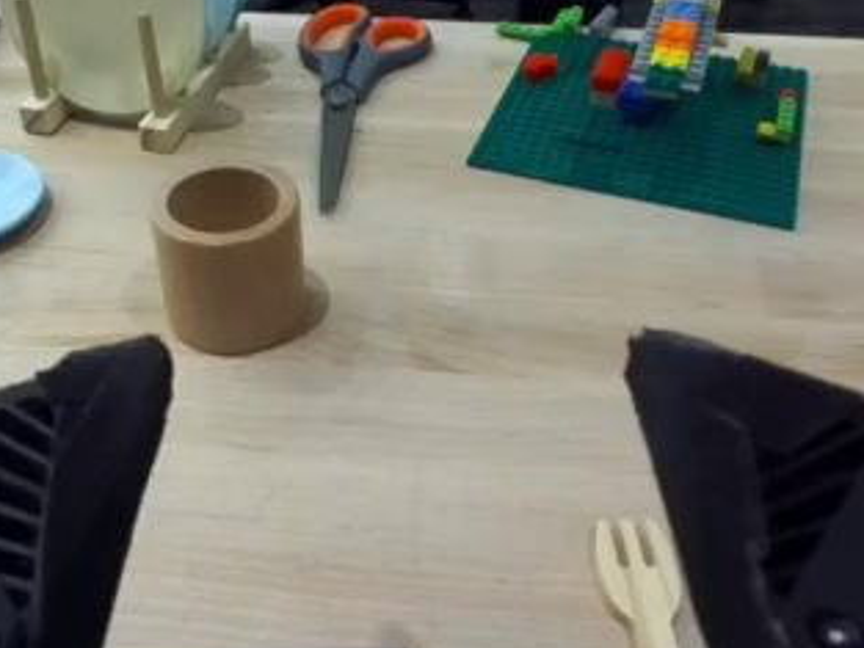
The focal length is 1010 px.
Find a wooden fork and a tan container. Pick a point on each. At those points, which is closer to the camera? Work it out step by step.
Wooden fork: at (641, 613), depth ≈ 31.4 cm
Tan container: at (230, 255), depth ≈ 37.5 cm
Comparison: 31.4 < 37.5
Answer: wooden fork
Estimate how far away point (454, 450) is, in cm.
37.0
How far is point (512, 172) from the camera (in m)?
0.51
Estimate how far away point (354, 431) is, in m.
0.38
